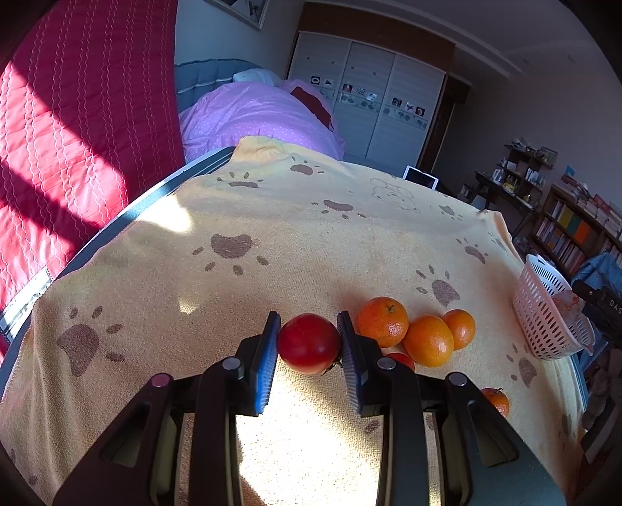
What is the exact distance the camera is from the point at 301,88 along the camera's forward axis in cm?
169.6

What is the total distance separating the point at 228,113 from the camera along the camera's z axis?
1038 millimetres

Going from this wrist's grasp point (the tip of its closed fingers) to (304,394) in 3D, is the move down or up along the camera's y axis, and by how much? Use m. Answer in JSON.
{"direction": "down", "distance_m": 0.053}

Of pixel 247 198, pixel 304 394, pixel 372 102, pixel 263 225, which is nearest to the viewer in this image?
pixel 304 394

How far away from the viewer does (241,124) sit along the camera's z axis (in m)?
0.938

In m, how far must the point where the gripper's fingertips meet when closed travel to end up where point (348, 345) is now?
0.041

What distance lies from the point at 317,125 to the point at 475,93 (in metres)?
4.629

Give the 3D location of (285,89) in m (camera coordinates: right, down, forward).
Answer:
(-0.198, -1.402, 1.651)

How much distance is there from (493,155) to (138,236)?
4084 mm

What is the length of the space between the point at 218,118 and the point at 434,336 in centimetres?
130.4

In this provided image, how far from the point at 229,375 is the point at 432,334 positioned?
14.6 centimetres

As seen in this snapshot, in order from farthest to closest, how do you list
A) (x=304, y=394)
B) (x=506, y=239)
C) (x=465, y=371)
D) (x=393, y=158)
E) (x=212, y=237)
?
(x=393, y=158) > (x=506, y=239) > (x=212, y=237) > (x=465, y=371) > (x=304, y=394)

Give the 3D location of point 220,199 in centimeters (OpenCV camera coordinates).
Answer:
(-11.2, -7.3, 28.4)

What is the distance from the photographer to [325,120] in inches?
67.31

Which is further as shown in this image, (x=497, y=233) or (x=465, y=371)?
(x=497, y=233)

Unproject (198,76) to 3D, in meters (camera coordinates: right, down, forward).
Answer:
(-0.665, -1.087, 1.023)

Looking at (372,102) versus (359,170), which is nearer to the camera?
(359,170)

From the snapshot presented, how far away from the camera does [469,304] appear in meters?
0.239

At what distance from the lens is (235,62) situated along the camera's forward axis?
1.364 m

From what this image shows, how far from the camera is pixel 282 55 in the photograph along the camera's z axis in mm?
2498

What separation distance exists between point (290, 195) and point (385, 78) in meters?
3.734

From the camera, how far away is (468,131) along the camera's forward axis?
3.356 meters

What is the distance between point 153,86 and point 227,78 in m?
0.948

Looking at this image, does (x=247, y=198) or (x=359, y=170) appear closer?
(x=247, y=198)

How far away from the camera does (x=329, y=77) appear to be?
2884 millimetres

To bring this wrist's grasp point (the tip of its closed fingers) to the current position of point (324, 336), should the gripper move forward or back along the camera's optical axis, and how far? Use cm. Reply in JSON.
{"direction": "back", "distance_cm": 2.8}

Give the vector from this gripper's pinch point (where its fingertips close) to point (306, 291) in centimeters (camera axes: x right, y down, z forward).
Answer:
(-0.2, -0.5, 7.4)
